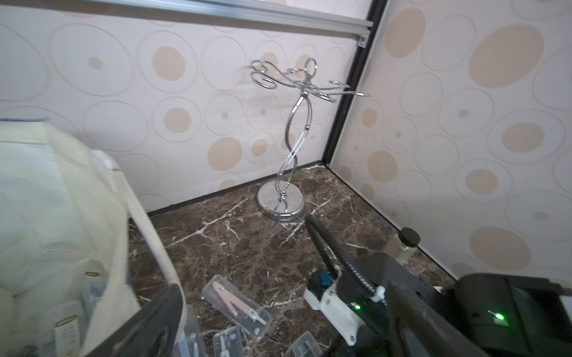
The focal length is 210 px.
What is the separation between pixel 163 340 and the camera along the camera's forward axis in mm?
81

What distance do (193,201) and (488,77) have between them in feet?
2.468

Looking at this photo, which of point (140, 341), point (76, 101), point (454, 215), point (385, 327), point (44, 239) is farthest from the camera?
point (454, 215)

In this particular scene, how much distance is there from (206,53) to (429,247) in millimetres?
767

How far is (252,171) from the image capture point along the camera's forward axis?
0.689 meters

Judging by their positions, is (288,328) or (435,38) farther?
(435,38)

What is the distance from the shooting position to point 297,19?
45.3 cm

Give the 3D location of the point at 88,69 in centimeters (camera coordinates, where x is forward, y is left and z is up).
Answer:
(33.6, 32.9, 17.0)

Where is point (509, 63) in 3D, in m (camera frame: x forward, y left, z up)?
(0.415, -0.445, 0.216)

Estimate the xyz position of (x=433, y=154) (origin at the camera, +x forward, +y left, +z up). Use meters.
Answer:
(0.561, -0.398, 0.061)

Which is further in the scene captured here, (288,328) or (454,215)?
(454,215)

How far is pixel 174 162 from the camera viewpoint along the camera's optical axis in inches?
20.37

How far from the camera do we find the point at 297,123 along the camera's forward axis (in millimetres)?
684

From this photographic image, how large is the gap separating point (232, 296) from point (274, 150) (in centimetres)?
43.3

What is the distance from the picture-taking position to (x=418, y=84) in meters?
0.552

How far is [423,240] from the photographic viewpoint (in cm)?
63.9

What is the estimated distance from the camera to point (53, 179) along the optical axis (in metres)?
0.274

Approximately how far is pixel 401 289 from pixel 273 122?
583mm

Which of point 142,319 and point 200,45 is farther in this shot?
point 200,45

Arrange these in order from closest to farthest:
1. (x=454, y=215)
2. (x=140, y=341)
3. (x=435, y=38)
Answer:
(x=140, y=341) < (x=435, y=38) < (x=454, y=215)

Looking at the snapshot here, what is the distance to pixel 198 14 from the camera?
1.236 ft

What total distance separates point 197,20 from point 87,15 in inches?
6.31

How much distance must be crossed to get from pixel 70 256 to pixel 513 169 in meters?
0.885
